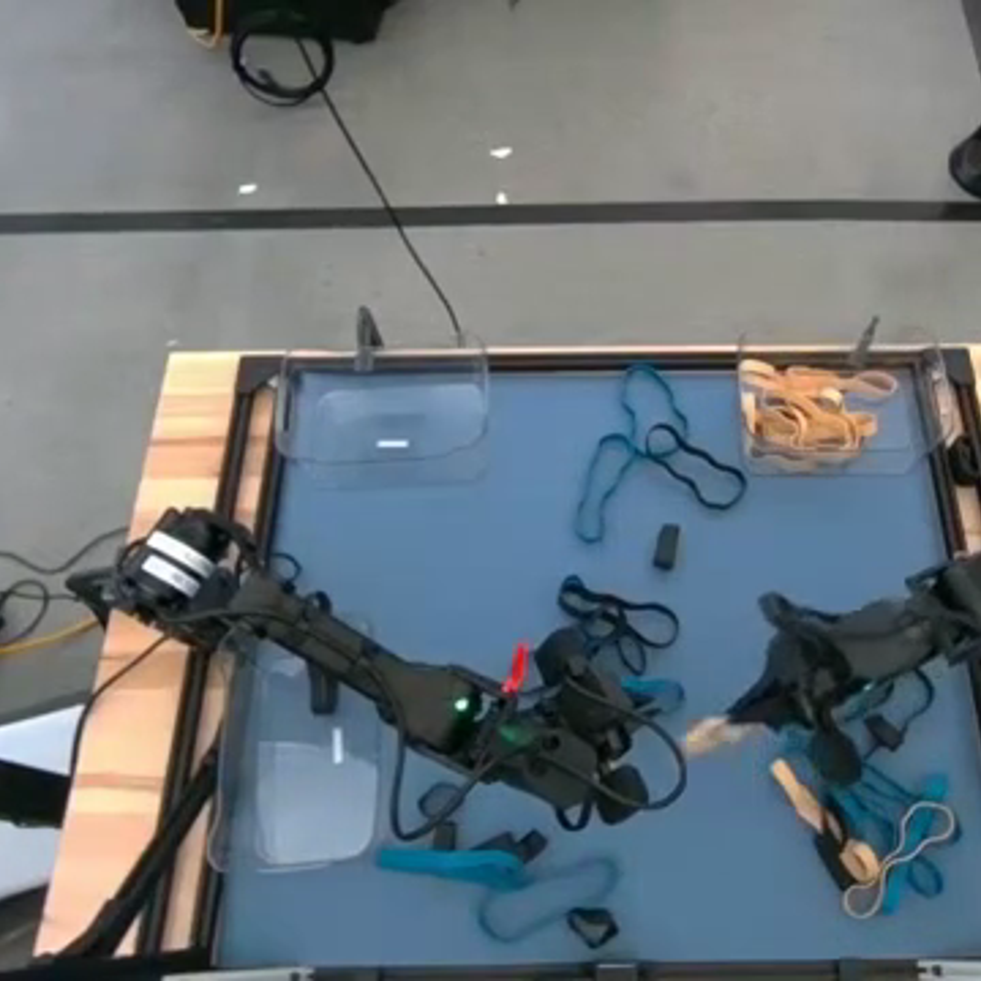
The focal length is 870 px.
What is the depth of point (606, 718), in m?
0.768
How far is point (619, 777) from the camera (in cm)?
79.3
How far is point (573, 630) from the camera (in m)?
0.868
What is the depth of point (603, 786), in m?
0.805
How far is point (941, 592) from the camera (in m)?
0.754
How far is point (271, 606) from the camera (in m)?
0.660
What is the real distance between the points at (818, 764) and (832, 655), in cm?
9.4
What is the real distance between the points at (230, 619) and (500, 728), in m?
0.235
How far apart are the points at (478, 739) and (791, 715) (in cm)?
27.9
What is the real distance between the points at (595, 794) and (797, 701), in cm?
20.8
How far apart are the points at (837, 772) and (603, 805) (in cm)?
21.7
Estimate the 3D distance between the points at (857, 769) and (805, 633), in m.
0.126
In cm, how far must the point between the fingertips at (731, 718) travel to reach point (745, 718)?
2.1
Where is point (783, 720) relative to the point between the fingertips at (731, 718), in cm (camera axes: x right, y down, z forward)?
4.7, -0.2, -1.8
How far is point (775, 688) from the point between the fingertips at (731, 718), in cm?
5.3
